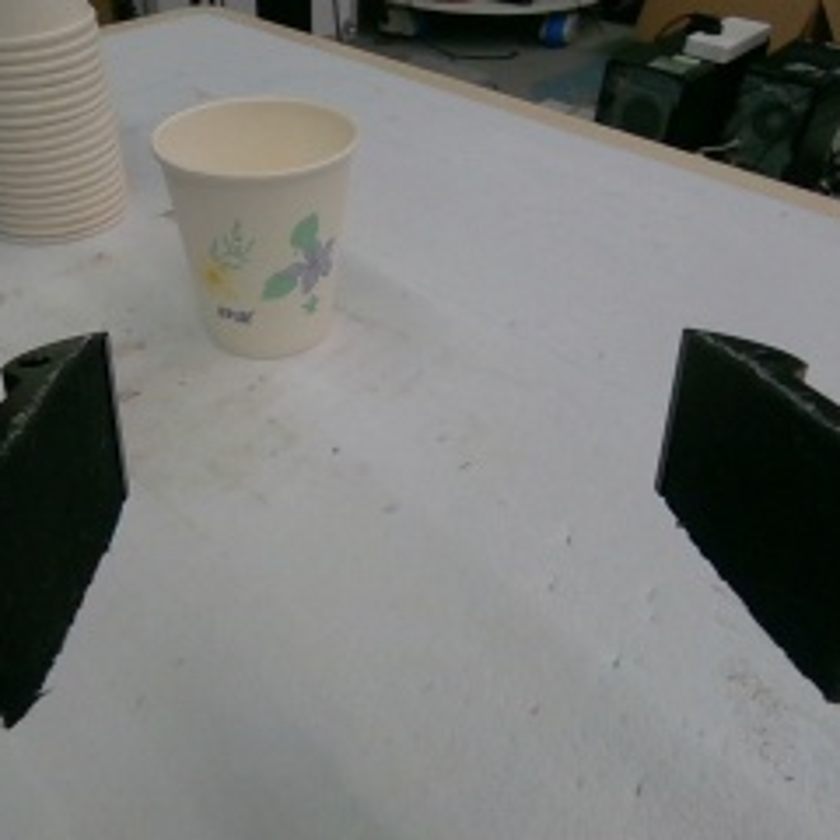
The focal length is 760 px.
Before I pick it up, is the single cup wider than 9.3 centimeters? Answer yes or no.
no
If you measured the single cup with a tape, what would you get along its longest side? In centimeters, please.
approx. 9.6 centimeters
